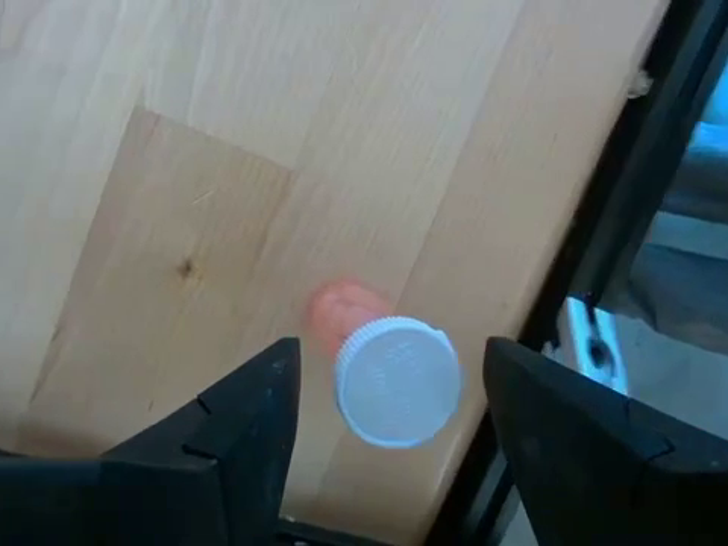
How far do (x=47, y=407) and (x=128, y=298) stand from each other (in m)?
0.044

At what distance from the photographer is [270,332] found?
0.505 ft

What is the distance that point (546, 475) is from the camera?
7.3 centimetres

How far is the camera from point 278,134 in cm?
14.2

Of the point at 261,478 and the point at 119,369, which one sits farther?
the point at 119,369

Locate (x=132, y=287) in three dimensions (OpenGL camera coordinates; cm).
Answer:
(-6.9, -0.4, -14.3)

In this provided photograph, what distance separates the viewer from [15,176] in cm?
13.0

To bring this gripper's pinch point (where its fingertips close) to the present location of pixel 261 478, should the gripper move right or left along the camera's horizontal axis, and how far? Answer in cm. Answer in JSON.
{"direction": "left", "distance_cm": 2.0}

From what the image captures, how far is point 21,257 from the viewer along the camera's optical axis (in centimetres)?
13.5

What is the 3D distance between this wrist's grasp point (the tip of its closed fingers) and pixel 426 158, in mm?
71

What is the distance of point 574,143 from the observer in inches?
6.32

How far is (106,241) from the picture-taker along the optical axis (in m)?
0.139

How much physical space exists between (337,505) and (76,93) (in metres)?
0.153

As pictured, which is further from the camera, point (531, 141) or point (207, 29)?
point (531, 141)

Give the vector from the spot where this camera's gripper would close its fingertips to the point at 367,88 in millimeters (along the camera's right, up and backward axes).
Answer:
(-4, 74, -35)

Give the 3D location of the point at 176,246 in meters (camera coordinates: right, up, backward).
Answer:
(-0.056, 0.008, -0.143)

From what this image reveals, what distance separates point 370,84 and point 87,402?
5.12 inches

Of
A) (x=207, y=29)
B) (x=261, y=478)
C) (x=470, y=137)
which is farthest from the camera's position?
(x=470, y=137)

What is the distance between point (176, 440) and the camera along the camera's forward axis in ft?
0.199

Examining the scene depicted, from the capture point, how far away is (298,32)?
0.138 m

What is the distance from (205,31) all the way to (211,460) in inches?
4.72

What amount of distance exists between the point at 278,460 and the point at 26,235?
105mm

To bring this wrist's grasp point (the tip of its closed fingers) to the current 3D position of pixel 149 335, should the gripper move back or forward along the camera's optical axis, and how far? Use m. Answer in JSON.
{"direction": "forward", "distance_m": 0.037}

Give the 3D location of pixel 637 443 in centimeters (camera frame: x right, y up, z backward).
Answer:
(3.5, -2.2, -6.3)

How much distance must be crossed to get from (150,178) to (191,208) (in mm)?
14

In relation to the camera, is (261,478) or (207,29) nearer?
(261,478)

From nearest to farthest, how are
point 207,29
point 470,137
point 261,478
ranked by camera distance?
point 261,478
point 207,29
point 470,137
